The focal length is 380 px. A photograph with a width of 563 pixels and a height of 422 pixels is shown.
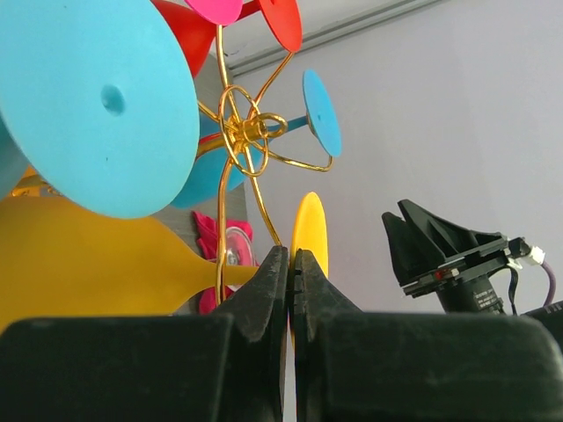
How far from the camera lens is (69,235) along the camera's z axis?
6.58 inches

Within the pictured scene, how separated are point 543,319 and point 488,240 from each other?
0.305 ft

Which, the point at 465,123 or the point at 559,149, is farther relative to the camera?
the point at 465,123

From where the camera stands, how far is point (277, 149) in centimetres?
89.3

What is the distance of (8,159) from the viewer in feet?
0.492

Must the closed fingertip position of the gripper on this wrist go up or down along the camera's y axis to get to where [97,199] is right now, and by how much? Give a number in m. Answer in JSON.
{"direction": "up", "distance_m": 0.022}

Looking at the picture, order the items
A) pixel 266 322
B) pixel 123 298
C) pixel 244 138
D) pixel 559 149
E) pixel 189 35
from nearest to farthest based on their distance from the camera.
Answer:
pixel 266 322 → pixel 123 298 → pixel 244 138 → pixel 189 35 → pixel 559 149

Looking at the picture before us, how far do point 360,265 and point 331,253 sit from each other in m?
0.068

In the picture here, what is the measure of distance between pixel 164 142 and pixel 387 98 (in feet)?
2.438

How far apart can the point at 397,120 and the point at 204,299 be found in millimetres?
517

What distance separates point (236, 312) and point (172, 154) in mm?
68

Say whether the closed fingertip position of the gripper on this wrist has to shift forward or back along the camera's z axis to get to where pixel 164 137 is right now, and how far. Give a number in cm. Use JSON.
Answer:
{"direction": "back", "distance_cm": 1.9}

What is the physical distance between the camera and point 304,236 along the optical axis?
165mm

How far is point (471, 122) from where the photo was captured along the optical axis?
0.713 meters

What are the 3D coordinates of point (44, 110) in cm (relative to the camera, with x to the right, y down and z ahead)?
(-5.9, -2.5, 9.6)

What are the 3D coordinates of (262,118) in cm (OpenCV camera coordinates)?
(-1.1, -5.5, 22.8)

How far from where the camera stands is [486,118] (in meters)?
0.703

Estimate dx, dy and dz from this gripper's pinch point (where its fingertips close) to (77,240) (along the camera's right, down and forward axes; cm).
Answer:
(-9.1, -0.6, 1.7)

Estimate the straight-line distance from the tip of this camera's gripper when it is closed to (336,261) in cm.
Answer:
66.7

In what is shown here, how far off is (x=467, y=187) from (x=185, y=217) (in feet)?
1.717

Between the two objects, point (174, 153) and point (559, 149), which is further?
point (559, 149)

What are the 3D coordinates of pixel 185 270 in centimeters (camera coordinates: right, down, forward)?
(-4.3, 2.6, 17.0)

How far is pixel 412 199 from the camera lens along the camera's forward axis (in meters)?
0.747

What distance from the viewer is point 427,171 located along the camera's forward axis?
0.741 metres

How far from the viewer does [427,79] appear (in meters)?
0.759

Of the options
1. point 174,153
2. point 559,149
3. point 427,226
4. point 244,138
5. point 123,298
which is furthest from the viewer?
point 559,149
